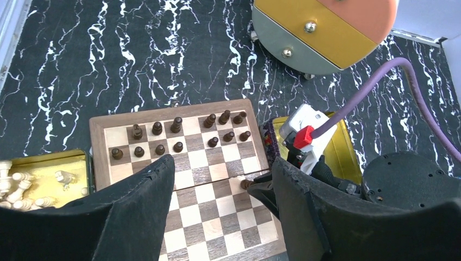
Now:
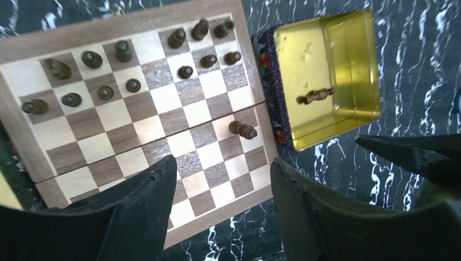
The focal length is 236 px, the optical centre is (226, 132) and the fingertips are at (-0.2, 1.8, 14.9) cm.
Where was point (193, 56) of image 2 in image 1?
[219, 134]
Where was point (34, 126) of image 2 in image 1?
[111, 167]
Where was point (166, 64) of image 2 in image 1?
[200, 137]
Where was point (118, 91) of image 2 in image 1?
[167, 150]
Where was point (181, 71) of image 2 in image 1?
[210, 141]
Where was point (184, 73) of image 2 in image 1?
[212, 141]
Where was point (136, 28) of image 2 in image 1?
[185, 114]
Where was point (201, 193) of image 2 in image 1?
[216, 238]
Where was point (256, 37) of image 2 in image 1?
[262, 126]
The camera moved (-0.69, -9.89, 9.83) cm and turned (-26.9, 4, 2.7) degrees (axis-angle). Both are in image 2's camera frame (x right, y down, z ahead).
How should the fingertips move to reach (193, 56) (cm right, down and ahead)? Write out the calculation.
Match in image 1: (219, 134)
Lens distortion: small
Corrected for the turn = (219, 134) rotated by (26.9, -4, -2.7) degrees = (198, 15)
Disparity in y = 15 - 56 = -41 px
Pixels from centre = 15 - 132 = -117 px
Depth = (focal length * move down - pixels from centre * move ahead) / disparity = (236 * (-9.89) - (-117) * 9.83) / (-41) = (-2334.04 - (-1150.11)) / (-41) = -1183.93 / (-41) = 28.9 cm
Right of the camera = (x - centre x) * depth / focal length = (193 - 226) * 28.9 / 236 = -4.0 cm
Down from the camera = (y - centre y) * depth / focal length = (56 - 132) * 28.9 / 236 = -9.3 cm
From the fingertips = (right, down, depth) - fingertips = (-4.0, -9.3, 28.9) - (-0.2, 1.8, 14.9) = (-3.8, -11.1, 14.0) cm
Would the fingertips close on that exact spot? no
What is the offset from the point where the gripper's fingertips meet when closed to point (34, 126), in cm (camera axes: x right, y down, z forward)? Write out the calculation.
Match in image 1: (111, 167)
Lens distortion: small
Corrected for the turn = (111, 167) rotated by (26.9, -4, -2.7) degrees = (84, 59)
Disparity in y = 59 - 126 = -67 px
Pixels from centre = 59 - 132 = -73 px
Depth = (focal length * move down - pixels from centre * move ahead) / disparity = (236 * (-9.89) - (-73) * 9.83) / (-67) = (-2334.04 - (-717.59)) / (-67) = -1616.45 / (-67) = 24.1 cm
Right of the camera ~ -19.9 cm
Down from the camera ~ -0.6 cm
From the fingertips = (right, down, depth) - fingertips = (-19.9, -0.6, 24.1) - (-0.2, 1.8, 14.9) = (-19.7, -2.4, 9.2) cm
Would the fingertips close on that exact spot? no
